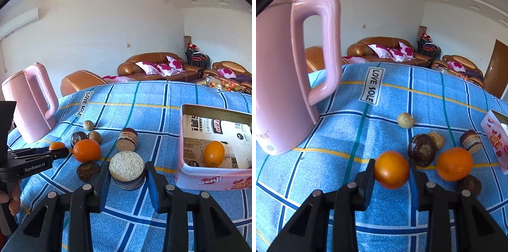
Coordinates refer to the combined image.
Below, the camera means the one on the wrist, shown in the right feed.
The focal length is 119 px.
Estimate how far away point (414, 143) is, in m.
0.14
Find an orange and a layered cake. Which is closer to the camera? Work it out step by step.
Orange: pixel (391, 170), depth ≈ 9.9 cm
Layered cake: pixel (471, 141), depth ≈ 15.5 cm
Compare the depths: 9.9 < 15.5
Answer: orange
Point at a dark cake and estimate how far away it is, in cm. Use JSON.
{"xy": [469, 184], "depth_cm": 10.7}
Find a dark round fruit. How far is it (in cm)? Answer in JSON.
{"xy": [421, 153], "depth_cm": 13.7}
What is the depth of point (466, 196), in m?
0.06
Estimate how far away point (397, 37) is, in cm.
244.8
